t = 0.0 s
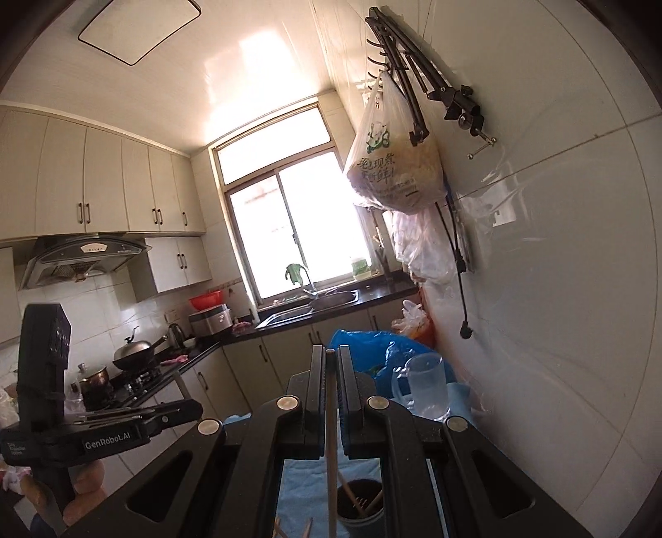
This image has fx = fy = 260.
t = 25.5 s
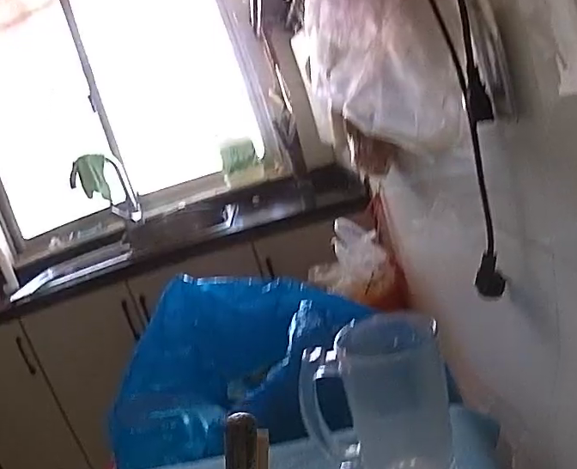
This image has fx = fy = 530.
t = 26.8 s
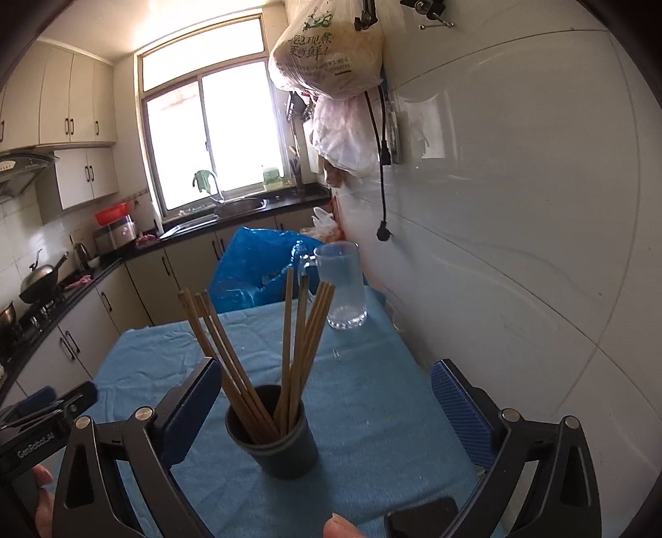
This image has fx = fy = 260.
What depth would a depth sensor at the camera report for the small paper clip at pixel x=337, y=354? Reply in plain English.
The camera is 0.42 m from the small paper clip at pixel x=337, y=354.
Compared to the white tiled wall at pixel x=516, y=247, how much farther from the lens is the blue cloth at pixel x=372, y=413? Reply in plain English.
It's 0.06 m farther away.
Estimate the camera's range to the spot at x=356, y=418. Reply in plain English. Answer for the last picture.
The camera is 0.31 m from the spot at x=356, y=418.
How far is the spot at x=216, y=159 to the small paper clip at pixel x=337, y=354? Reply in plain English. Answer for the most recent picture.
Around 1.95 m, point to point.
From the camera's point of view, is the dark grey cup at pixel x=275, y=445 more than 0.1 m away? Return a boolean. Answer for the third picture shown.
true
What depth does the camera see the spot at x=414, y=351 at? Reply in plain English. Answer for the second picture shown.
Estimated at 0.35 m.
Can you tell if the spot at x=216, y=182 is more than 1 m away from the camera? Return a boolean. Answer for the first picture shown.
true
